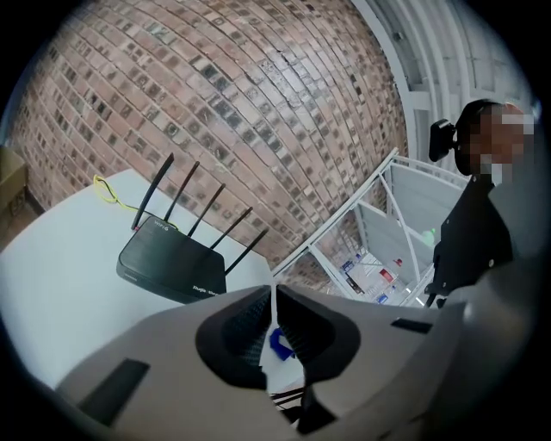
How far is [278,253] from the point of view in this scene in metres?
0.820

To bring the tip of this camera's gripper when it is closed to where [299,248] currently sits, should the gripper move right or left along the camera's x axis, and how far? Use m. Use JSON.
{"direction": "right", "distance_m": 0.142}

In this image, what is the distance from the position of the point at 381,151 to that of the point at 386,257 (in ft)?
2.988

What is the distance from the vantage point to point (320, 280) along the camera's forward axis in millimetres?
1279

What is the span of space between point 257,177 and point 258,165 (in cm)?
4.8

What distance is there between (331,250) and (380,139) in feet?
3.093

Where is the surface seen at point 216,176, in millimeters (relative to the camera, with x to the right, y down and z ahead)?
(-234, -170, 480)

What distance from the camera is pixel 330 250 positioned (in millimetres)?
1039

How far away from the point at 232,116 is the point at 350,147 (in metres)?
0.638

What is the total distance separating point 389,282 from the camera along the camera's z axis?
0.573 m

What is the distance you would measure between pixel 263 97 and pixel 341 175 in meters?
0.576

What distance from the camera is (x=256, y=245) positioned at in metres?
0.722

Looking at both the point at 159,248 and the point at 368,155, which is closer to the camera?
the point at 159,248

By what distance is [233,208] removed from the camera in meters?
0.571

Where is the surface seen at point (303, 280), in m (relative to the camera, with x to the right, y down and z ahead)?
(0.262, 0.576, 1.128)

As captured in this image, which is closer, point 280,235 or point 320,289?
point 280,235

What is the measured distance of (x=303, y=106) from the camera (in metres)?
0.454

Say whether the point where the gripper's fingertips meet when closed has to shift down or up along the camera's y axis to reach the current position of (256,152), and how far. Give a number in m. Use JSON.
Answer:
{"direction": "up", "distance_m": 0.323}

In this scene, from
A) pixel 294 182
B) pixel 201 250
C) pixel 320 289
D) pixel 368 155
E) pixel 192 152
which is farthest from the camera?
pixel 320 289

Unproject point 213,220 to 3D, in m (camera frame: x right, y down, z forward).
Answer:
(-0.281, 0.011, 0.563)

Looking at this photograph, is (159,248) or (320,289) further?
(320,289)

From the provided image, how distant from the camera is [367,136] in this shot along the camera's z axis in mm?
633

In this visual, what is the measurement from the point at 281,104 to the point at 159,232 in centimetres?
60.5

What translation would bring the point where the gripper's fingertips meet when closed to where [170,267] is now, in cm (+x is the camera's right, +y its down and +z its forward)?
(-22.8, 5.0, 11.2)

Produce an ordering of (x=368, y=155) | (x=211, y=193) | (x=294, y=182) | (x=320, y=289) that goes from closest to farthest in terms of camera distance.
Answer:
(x=211, y=193), (x=294, y=182), (x=368, y=155), (x=320, y=289)

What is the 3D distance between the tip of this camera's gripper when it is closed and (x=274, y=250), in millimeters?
697

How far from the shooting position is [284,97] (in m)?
0.414
